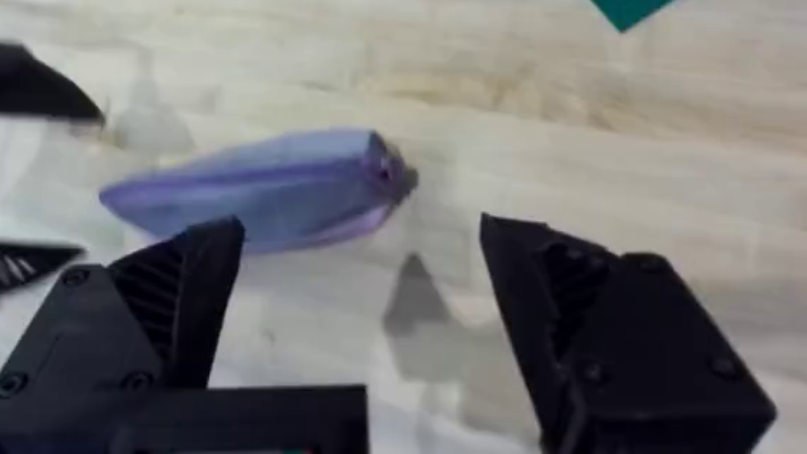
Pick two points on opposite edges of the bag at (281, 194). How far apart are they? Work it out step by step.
True size ≈ 20.5 cm
Edge pixels: (137, 226), (405, 167)
Size in the image = √((405 - 137)² + (226 - 167)²) = 274 px
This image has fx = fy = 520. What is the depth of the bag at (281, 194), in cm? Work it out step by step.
Distance from the camera = focal length × true size / size in the image = 520 × 20.5 / 274 = 38.9 cm
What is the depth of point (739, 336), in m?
0.32
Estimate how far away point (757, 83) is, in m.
0.35
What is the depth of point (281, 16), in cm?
47.2
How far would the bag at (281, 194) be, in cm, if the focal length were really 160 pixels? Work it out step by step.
Distance from the camera = focal length × true size / size in the image = 160 × 20.5 / 274 = 12.0 cm
